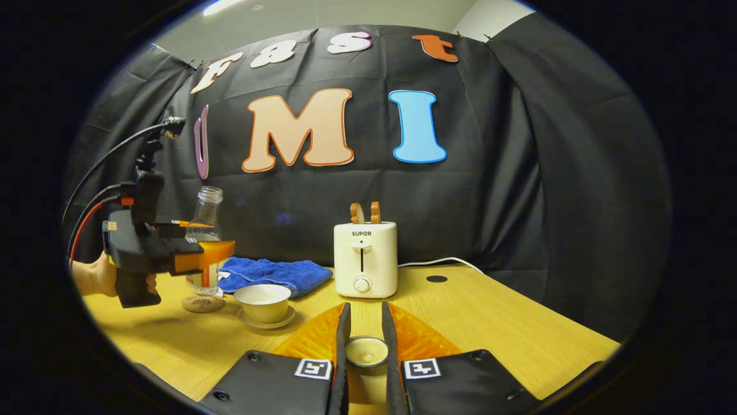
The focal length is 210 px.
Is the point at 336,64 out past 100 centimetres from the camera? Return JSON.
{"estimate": false}
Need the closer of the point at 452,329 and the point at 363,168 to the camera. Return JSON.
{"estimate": "point at 452,329"}
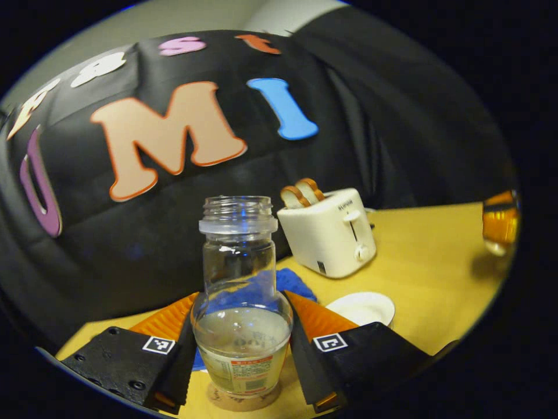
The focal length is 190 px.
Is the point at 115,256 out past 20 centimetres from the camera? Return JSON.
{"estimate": true}
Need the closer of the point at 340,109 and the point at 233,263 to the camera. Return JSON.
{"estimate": "point at 233,263"}
